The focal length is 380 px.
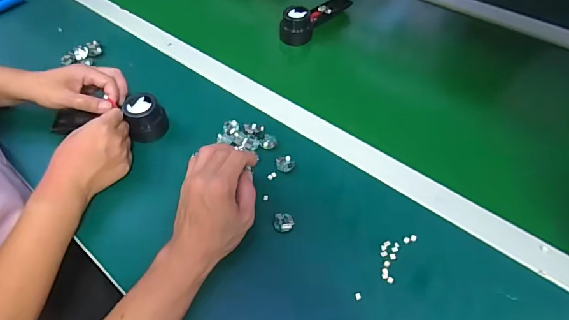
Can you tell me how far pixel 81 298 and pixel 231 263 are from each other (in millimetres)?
262

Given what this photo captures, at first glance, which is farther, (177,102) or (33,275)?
(177,102)

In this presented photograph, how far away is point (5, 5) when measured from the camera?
71.6 centimetres

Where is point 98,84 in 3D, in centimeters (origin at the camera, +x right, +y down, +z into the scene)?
(-26.6, -10.7, 51.4)

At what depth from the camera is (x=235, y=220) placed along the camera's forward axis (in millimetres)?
400

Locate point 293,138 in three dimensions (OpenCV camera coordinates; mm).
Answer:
(10, -32, 535)

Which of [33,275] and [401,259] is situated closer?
[33,275]

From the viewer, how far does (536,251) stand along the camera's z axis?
44.4 cm

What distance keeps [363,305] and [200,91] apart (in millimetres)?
380

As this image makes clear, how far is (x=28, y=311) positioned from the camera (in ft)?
1.202

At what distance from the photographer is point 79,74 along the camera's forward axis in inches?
20.06

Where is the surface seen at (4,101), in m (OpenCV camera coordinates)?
(-0.406, -0.084, 0.513)

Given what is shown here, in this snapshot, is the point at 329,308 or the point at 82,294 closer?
the point at 329,308

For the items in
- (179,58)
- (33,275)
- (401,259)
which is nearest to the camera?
(33,275)

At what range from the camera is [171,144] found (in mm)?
528

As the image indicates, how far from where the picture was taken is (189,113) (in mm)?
561

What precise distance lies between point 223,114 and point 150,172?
0.441 ft

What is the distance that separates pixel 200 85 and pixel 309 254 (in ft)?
1.049

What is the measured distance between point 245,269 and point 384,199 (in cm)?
19.1

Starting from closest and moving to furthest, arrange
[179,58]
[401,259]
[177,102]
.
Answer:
[401,259]
[177,102]
[179,58]

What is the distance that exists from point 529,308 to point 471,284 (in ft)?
0.170

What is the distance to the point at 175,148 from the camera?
0.525 metres

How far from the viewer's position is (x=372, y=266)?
0.435 meters
